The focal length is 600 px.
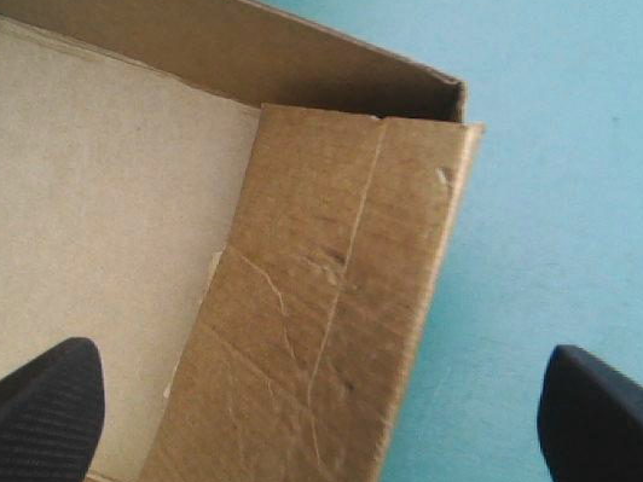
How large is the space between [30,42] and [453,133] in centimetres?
20.5

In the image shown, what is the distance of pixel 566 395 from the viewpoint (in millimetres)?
112

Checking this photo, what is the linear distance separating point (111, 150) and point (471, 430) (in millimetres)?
194

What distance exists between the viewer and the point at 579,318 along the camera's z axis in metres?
0.251

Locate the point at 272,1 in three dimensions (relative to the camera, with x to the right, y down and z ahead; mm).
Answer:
(-21, -104, 257)

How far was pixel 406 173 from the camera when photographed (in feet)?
0.492

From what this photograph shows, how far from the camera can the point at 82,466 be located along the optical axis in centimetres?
11.4

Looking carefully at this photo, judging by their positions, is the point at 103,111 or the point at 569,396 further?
the point at 103,111

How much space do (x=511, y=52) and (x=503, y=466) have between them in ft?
0.570

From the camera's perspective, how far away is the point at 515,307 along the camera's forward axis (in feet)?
0.829

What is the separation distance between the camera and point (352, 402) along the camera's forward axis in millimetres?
148

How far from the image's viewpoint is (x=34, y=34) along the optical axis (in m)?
0.258

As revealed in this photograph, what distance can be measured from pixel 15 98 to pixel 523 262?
229 millimetres

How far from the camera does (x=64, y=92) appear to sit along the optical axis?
0.257 m

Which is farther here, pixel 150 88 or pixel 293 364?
pixel 150 88

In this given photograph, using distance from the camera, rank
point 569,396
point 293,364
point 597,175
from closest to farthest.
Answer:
point 569,396 < point 293,364 < point 597,175

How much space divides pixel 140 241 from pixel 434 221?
15.7 cm

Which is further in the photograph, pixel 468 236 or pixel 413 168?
pixel 468 236

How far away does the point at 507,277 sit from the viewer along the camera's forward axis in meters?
0.253

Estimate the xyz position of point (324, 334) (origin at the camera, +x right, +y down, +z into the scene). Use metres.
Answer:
(0.001, 0.025, 0.164)

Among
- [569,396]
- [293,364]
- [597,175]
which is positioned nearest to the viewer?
[569,396]

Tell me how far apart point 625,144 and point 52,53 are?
24.6 cm

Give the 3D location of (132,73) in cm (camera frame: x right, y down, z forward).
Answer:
(-8.1, -7.2, 25.5)
